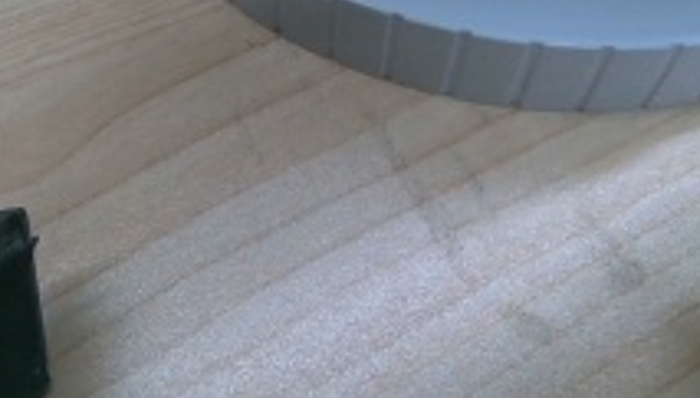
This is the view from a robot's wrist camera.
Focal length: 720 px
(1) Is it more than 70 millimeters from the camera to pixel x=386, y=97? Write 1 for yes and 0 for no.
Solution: 1
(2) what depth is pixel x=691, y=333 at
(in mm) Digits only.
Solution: 131
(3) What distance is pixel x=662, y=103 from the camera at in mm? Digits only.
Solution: 150
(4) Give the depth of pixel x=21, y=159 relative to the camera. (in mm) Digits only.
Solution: 139
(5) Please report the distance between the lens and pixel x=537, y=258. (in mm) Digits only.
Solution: 136
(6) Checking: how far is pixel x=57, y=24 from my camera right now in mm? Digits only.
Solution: 154
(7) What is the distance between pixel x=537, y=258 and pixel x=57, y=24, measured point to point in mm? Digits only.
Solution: 113
